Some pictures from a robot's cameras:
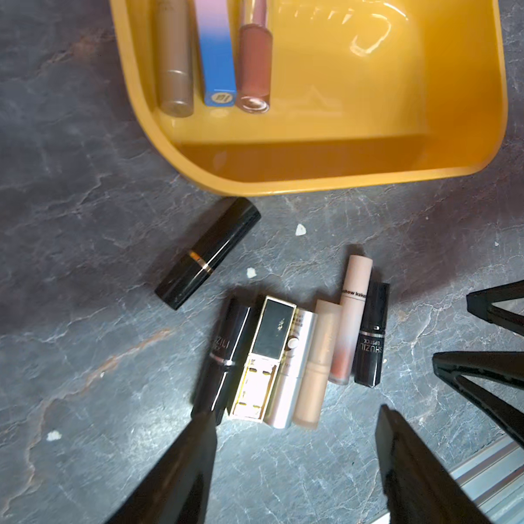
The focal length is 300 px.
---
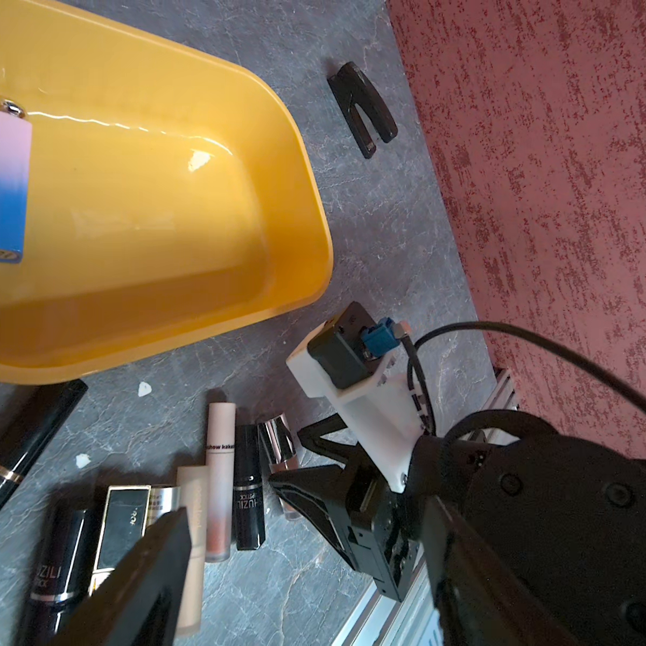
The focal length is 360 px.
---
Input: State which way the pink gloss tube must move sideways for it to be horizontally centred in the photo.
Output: Right
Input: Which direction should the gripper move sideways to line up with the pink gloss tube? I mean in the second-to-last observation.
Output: Right
